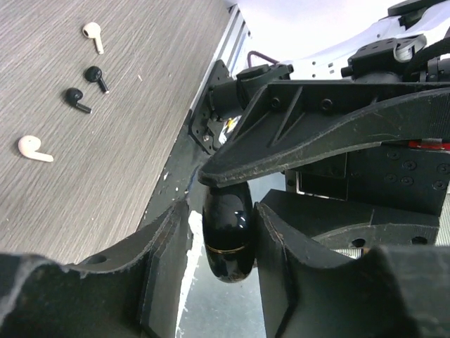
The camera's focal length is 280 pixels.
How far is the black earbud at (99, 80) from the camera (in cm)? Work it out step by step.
True span ≈ 3.0 cm
Opposite edges: (87, 69), (108, 89)
Span in the image = √((108 - 87)² + (89 - 69)²) = 29 px
Depth = focal length · true span / span in the image = 280 · 3.0 / 29 = 29.0 cm
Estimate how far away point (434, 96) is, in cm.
11.6
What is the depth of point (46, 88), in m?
0.261
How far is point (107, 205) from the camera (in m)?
0.304
